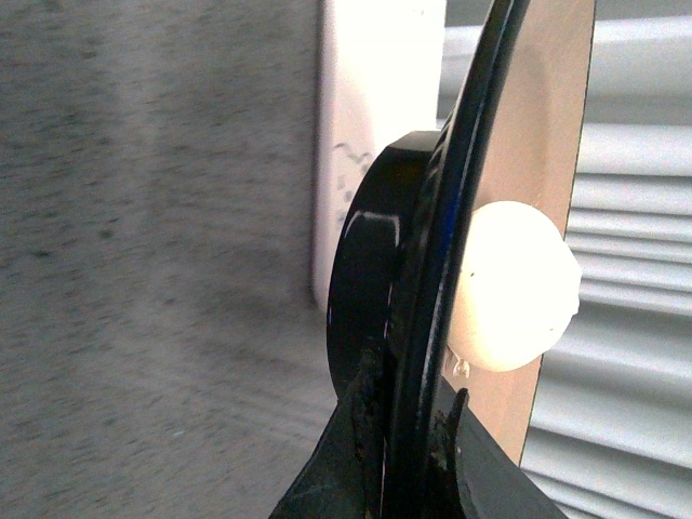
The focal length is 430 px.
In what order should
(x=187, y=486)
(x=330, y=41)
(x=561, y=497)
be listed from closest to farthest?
(x=187, y=486) < (x=330, y=41) < (x=561, y=497)

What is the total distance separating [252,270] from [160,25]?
0.12 metres

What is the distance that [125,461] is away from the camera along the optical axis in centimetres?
17.1

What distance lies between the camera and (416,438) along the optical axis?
0.218 ft

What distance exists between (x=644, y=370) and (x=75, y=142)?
1.947 ft

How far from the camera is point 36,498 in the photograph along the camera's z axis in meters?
0.14

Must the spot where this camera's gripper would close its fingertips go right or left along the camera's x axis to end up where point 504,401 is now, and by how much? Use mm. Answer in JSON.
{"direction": "right", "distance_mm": 74}

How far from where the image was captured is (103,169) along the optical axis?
0.478 feet

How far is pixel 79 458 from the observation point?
0.497 ft

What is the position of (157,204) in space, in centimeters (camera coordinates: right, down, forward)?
(-7.5, -2.4, 16.9)

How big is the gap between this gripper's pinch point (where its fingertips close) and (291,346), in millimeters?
195

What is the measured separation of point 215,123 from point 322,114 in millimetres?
97

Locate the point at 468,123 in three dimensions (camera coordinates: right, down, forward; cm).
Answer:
(1.9, -2.1, 6.5)

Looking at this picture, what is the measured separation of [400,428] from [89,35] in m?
0.15

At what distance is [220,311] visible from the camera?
0.704 feet

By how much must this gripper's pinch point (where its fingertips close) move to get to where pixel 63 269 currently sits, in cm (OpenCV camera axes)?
(-9.9, -2.1, 3.7)

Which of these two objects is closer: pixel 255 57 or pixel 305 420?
pixel 255 57

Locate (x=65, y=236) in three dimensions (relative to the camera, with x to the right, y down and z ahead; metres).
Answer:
(-0.090, -0.009, 0.137)

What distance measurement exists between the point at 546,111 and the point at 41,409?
0.717ft

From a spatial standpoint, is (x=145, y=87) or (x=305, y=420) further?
(x=305, y=420)

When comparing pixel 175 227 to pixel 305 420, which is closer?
pixel 175 227

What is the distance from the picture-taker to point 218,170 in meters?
0.20

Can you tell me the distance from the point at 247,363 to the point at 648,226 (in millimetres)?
456

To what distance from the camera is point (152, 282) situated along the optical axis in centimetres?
17.3

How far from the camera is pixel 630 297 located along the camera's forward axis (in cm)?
49.6

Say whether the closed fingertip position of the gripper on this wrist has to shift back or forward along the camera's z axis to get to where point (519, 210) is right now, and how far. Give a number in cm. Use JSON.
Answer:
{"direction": "forward", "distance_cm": 5.3}

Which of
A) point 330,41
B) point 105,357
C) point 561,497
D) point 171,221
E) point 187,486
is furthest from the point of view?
point 561,497
